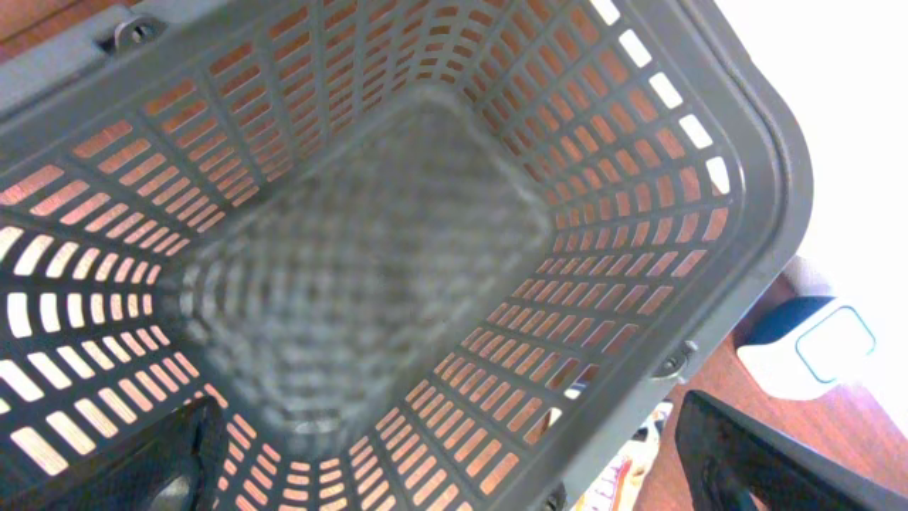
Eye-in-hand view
How far ahead of the fingertips is the large grey plastic basket @ <386, 215>, measured along the gripper's pointing direction?
[A] 16 cm
[B] 24 cm
[C] 10 cm
[D] 36 cm
[D]
Measure the sideways offset of the large grey plastic basket @ <386, 215> from the jaws.
[A] left by 7 cm
[B] right by 7 cm
[A]
